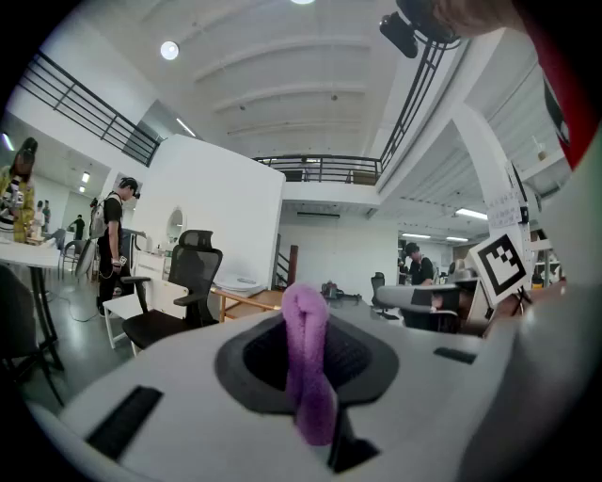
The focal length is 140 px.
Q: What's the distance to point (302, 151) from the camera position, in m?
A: 5.806 meters
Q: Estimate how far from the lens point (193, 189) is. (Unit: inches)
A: 68.6 inches
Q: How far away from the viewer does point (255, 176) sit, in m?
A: 1.627 meters
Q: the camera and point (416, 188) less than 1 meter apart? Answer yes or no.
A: no
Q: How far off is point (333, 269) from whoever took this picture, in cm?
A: 388.8 centimeters
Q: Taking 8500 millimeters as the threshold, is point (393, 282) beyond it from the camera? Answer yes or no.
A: no
